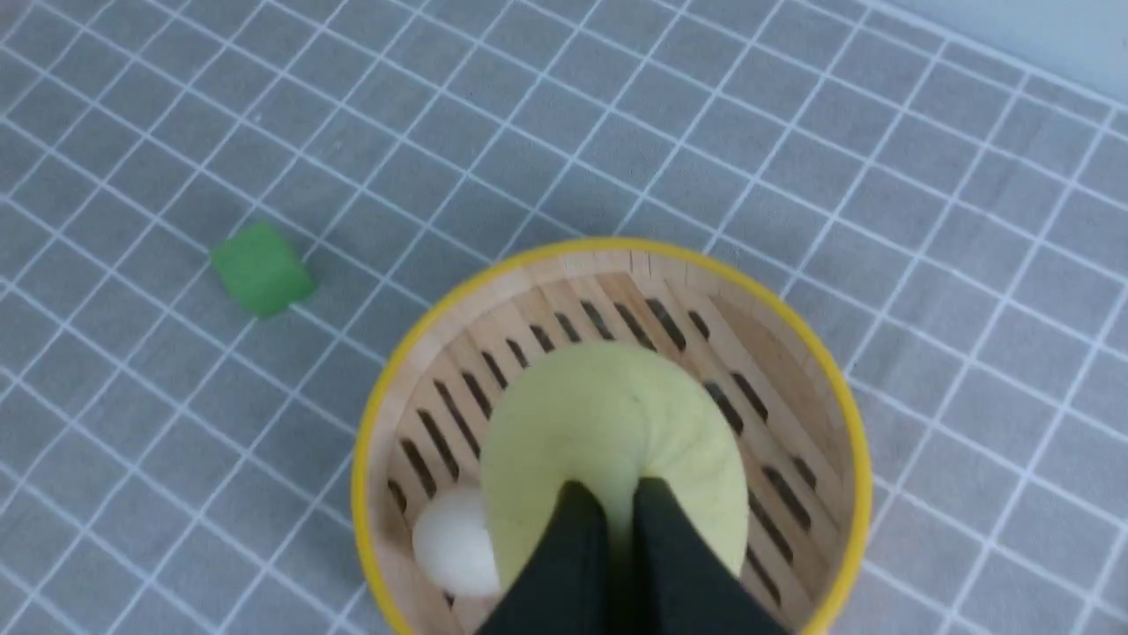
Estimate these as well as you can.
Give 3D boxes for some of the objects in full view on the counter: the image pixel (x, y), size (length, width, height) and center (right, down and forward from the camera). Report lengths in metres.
1. green cube: [256, 266]; [0.041, 0.040, 0.039]; [-0.168, -0.024, 0.463] m

